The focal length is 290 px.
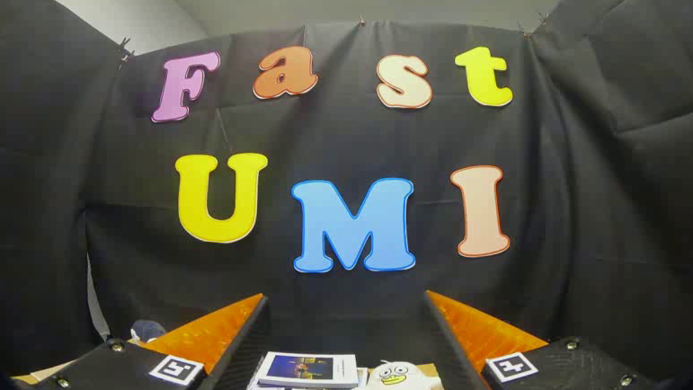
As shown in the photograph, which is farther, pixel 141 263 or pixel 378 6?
pixel 378 6

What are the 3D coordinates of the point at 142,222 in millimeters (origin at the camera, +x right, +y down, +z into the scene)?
(-738, 123, 883)

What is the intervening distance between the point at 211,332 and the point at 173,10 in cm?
318.5

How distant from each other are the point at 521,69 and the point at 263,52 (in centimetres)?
95.6

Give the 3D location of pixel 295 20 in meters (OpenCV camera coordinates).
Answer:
(-0.480, -1.846, 2.250)

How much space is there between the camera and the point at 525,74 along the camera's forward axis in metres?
0.825

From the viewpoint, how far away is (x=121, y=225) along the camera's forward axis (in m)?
0.887

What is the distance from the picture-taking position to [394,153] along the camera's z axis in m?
0.849

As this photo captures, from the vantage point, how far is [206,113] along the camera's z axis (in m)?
0.933

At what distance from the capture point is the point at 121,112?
0.975 meters

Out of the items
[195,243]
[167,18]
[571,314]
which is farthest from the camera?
[167,18]

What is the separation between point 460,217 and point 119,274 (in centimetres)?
124.8

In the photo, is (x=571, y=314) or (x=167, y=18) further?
(x=167, y=18)

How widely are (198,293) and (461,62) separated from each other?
1266 mm

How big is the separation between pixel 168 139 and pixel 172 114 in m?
0.122

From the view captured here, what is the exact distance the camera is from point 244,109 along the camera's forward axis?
921 mm

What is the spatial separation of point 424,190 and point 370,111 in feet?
1.048

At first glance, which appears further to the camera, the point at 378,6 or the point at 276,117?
the point at 378,6

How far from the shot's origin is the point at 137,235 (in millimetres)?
878

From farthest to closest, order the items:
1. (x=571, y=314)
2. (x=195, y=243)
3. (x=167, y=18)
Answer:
1. (x=167, y=18)
2. (x=195, y=243)
3. (x=571, y=314)

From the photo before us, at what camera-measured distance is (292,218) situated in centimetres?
84.7

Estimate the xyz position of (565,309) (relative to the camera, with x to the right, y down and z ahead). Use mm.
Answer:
(645, 400, 630)

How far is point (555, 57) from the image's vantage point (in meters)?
0.745
